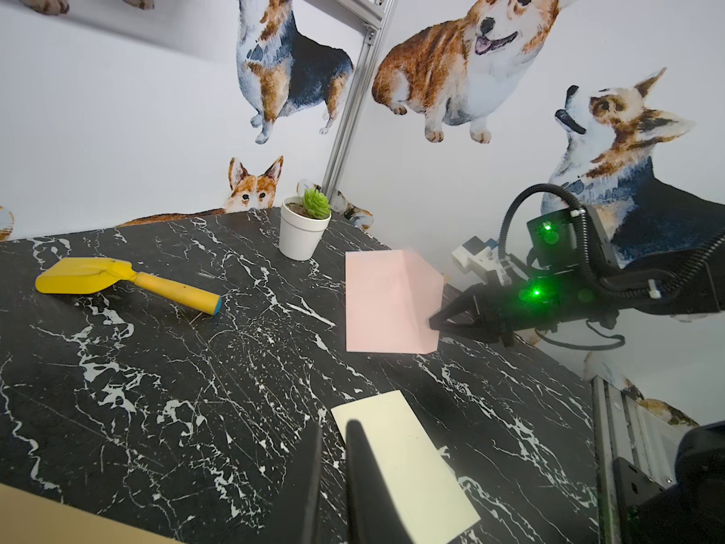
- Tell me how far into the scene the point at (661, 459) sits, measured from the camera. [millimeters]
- 498 mm
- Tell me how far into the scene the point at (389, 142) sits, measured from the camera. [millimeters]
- 745 mm
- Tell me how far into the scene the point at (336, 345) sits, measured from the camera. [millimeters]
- 426 mm
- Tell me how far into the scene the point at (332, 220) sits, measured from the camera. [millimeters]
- 763 mm
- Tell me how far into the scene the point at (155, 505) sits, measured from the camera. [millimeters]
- 220 mm
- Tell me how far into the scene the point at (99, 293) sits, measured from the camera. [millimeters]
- 340 mm
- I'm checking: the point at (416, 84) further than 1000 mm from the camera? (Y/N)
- N
